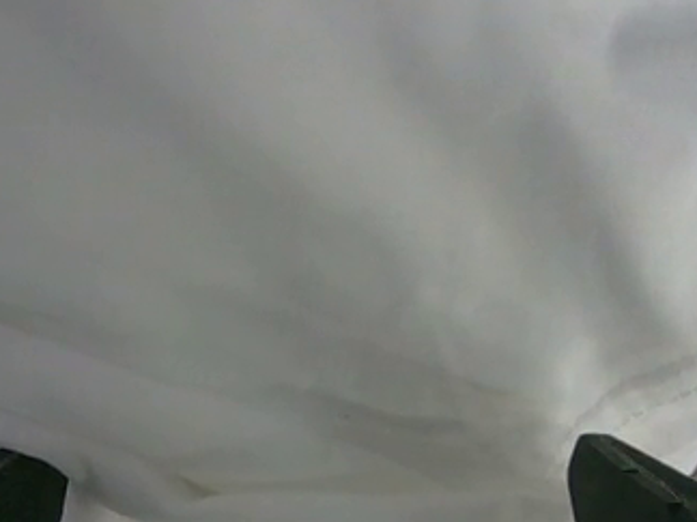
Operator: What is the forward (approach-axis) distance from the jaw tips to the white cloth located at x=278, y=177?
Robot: About 2.1 cm.
